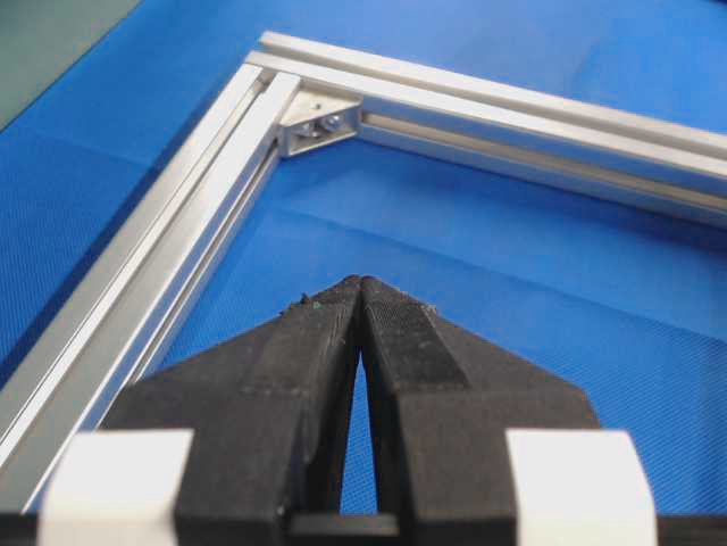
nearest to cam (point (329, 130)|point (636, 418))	point (636, 418)
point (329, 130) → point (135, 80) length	4.3 inches
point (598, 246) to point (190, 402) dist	10.4 inches
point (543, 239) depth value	12.2 inches
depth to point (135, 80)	14.4 inches
